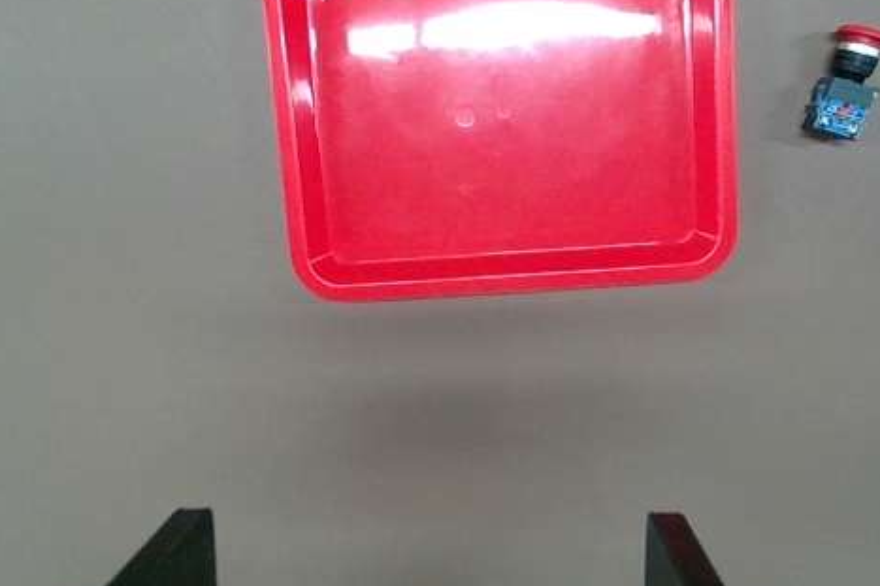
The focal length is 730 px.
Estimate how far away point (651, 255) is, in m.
0.56
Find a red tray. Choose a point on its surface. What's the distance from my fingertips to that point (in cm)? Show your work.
Where the fingertips would meet: at (433, 527), depth ≈ 16.4 cm
Red tray: at (502, 102), depth ≈ 55.2 cm
Forward = object depth - fingertip depth = 55.2 - 16.4 = 38.8 cm
Right of the fingertips ≈ 2.8 cm
Down from the fingertips ≈ -17.4 cm
Straight-line distance = sqrt(forward^2 + right^2 + down^2) = sqrt(38.8^2 + 2.8^2 + (-17.4)^2) = 42.6 cm
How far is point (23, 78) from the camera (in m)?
0.56
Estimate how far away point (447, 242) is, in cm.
57.1
